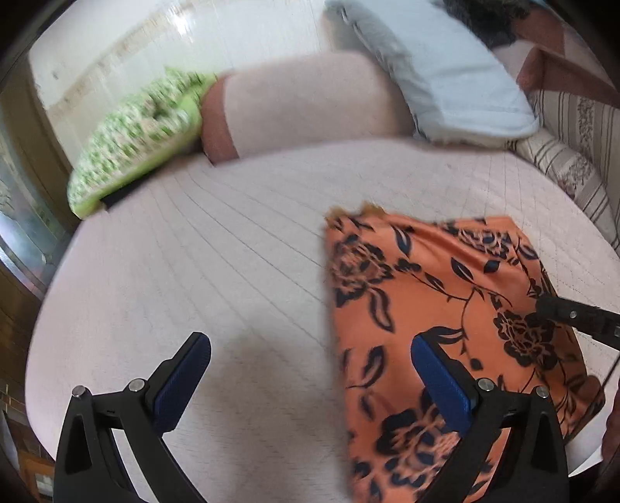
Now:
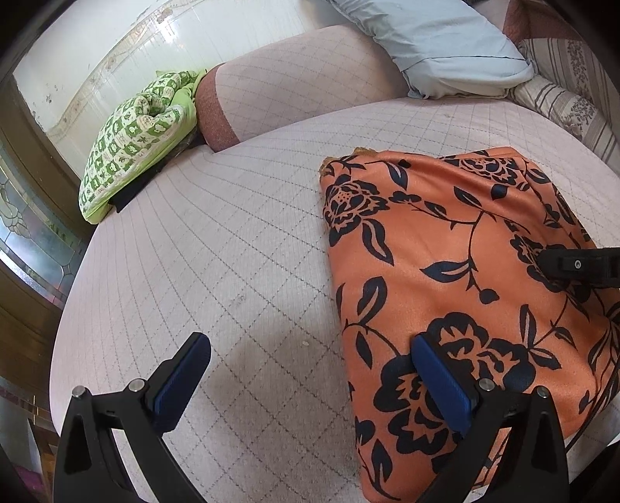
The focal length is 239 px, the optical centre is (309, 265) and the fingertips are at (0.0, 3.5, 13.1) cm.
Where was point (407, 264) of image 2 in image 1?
[407, 333]
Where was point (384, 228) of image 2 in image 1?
[388, 299]
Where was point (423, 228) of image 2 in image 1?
[423, 300]
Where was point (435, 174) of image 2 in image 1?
[436, 243]
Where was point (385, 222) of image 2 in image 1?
[389, 292]
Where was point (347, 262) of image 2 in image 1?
[353, 328]
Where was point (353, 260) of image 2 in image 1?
[358, 327]
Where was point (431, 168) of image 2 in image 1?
[433, 237]
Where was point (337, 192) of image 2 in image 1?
[346, 252]
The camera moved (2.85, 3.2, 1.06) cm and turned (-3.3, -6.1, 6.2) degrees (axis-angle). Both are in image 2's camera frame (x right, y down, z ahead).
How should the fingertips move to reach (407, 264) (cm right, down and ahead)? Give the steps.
Match in image 1: (407, 333)
Lens distortion: too large to triangulate
Depth ≈ 12.9 cm
Right of the camera ≈ 5.6 cm
Down from the camera ≈ -0.1 cm
Offset = (right, down, depth) - fingertips = (5.6, -0.1, 12.9) - (0.0, 3.5, 13.1) = (5.6, -3.6, -0.2) cm
Is that point where the fingertips would close? no
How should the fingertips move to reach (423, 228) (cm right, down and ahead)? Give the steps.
Match in image 1: (423, 300)
Lens distortion: too large to triangulate
Depth ≈ 13.7 cm
Right of the camera ≈ 7.2 cm
Down from the camera ≈ -2.3 cm
Offset = (right, down, depth) - fingertips = (7.2, -2.3, 13.7) - (0.0, 3.5, 13.1) = (7.2, -5.8, 0.6) cm
Is that point where the fingertips would close? no
